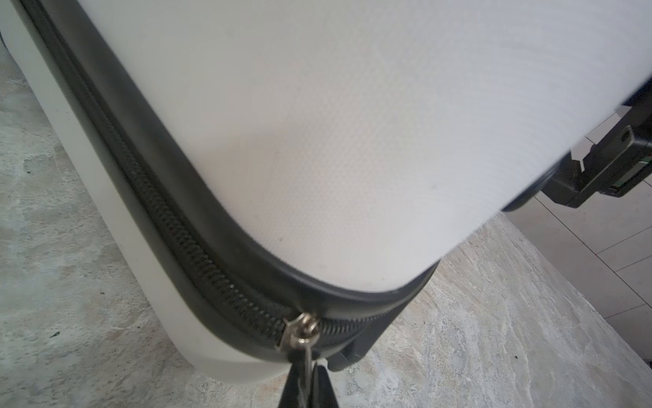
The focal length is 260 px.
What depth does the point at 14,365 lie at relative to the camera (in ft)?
0.370

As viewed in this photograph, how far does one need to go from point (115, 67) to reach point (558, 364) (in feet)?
1.633

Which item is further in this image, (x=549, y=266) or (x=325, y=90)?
(x=549, y=266)

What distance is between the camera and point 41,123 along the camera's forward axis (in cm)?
20.3

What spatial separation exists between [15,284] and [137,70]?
0.161 meters

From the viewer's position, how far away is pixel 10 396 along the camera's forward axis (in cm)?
10.6

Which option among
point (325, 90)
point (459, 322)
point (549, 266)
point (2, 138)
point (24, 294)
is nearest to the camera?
point (325, 90)

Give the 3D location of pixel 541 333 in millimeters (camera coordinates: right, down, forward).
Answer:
(286, 163, 367)

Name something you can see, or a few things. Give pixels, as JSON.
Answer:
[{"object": "zipper slider", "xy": [301, 331]}]

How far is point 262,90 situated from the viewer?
0.178 feet

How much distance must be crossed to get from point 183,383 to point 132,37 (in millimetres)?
161

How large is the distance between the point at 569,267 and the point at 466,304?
0.481 m

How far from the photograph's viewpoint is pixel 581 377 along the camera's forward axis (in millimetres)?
355

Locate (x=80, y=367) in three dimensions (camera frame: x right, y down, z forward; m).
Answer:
(-0.132, 0.082, 0.124)

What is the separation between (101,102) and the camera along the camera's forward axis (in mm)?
80

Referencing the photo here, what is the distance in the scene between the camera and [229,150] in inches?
2.36

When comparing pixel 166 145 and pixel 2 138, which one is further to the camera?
pixel 2 138

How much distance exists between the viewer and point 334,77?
0.051 metres
